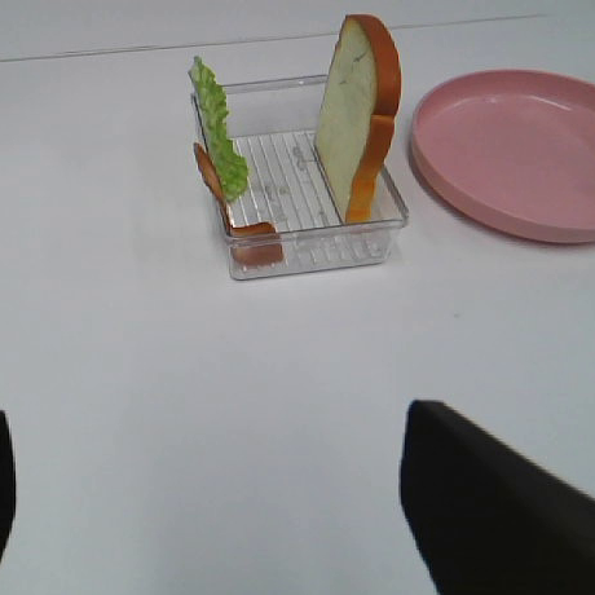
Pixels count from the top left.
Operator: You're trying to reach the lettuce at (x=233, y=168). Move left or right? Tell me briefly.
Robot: Right.
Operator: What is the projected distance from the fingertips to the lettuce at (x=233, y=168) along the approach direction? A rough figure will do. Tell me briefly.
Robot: Estimated 16 in.
